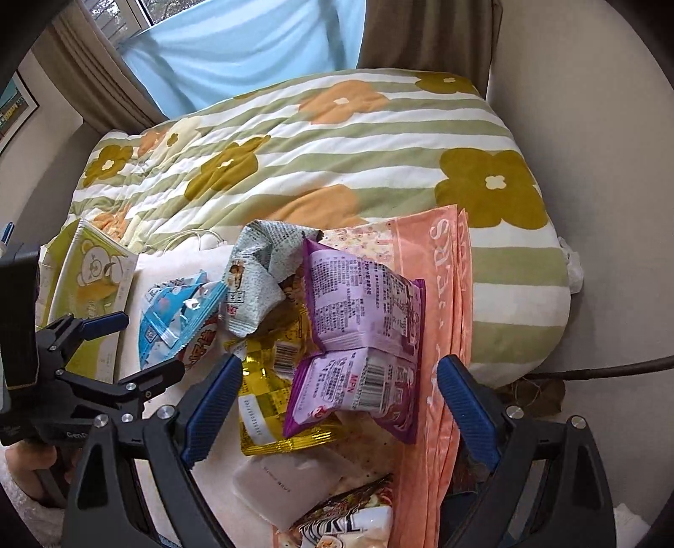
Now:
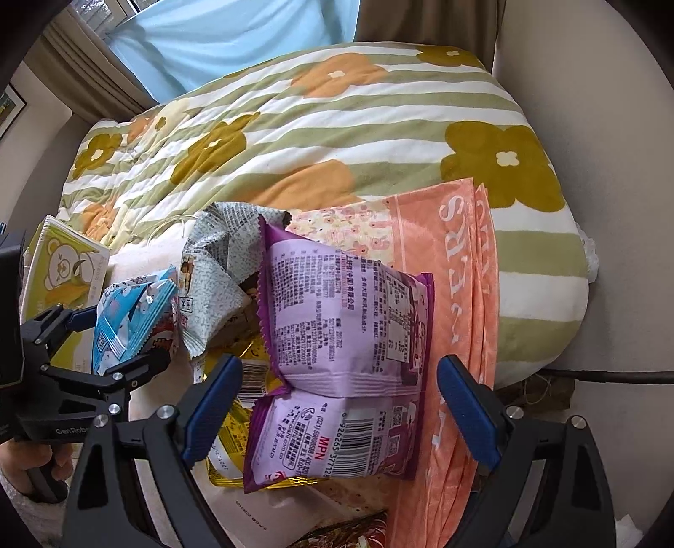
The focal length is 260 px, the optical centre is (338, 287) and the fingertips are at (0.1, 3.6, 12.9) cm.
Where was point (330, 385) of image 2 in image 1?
[357, 340]
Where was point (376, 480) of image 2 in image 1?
[383, 446]
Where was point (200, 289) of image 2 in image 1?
[251, 285]
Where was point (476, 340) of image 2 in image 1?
[456, 325]
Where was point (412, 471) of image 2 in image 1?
[413, 434]
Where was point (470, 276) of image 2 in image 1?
[452, 279]
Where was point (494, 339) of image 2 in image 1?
[470, 322]
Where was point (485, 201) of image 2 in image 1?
[465, 223]
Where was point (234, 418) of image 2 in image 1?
[271, 387]
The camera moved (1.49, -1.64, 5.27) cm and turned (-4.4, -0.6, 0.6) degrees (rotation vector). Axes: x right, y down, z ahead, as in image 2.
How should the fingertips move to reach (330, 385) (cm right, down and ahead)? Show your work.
In image 1: (357, 340)
Lens distortion: small
Without the rotation = (357, 340) rotated by (4.4, 0.6, -0.6) degrees = (360, 319)
Disparity in y = 319 - 385 = -66 px
Pixels from centre = 319 - 287 = 32 px
Depth = (focal length * move down - pixels from centre * move ahead) / disparity = (260 * (-1.64) - 32 * 5.27) / (-66) = (-426.4 - 168.64) / (-66) = -595.04 / (-66) = 9.0 cm
Right of the camera ≈ -0.3 cm
Down from the camera ≈ 3.6 cm
From the fingertips = (right, down, depth) - fingertips = (-0.3, 3.6, 9.0) - (0.1, 3.6, 12.9) = (-0.4, 0.0, -3.9) cm
Is that point where the fingertips would close? maybe
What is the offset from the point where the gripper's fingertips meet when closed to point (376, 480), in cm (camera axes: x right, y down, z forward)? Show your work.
In image 1: (383, 446)
Lens distortion: too large to triangulate
Depth by eye ≈ 13.9 cm
Right of the camera ≈ 2.6 cm
Down from the camera ≈ 13.1 cm
From the fingertips = (right, down, depth) - fingertips = (2.6, 13.1, 13.9) - (0.1, 3.6, 12.9) = (2.5, 9.5, 1.0) cm
Is that point where the fingertips would close? no
